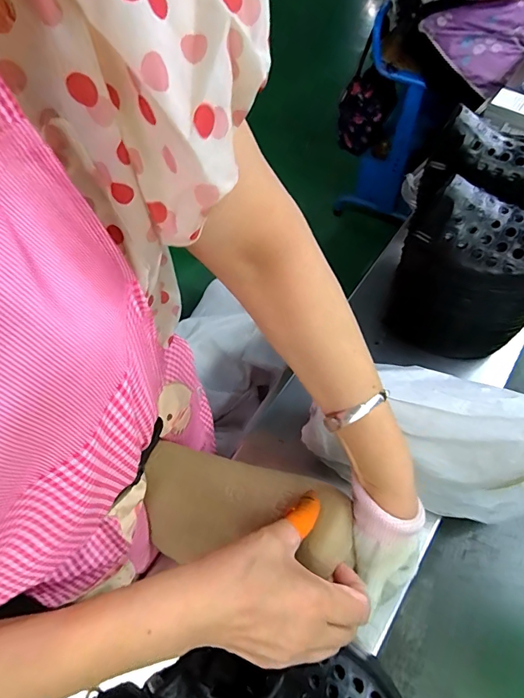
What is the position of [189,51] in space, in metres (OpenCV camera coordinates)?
(-0.026, -0.106, 0.149)

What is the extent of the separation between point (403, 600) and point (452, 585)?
5.9 cm

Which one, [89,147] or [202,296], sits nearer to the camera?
[89,147]

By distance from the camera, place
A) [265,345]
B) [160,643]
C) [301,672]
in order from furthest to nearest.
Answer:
[265,345]
[301,672]
[160,643]

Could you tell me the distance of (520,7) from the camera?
2.857ft

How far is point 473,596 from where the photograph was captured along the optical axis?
0.452 metres

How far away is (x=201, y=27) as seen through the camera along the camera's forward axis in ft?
0.494

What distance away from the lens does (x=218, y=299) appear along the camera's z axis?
1071 mm

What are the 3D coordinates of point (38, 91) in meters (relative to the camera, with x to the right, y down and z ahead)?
(-0.079, -0.091, 0.148)

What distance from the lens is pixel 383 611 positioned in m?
0.428

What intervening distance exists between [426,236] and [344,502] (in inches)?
11.30

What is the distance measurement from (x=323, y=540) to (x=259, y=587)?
0.077m

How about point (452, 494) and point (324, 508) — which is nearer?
point (324, 508)

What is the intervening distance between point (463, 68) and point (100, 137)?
1.170 metres

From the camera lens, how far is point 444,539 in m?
0.479

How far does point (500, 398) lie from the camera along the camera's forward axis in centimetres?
38.4

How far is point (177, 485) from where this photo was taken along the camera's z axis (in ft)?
1.300

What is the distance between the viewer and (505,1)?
863 mm

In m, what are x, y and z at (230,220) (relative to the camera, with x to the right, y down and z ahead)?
(-0.019, -0.079, 0.256)

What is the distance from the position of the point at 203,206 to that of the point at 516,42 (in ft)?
3.784

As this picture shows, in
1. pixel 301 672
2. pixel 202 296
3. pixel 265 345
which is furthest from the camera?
pixel 202 296

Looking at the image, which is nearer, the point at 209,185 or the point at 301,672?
the point at 209,185

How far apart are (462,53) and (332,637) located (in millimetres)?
1234
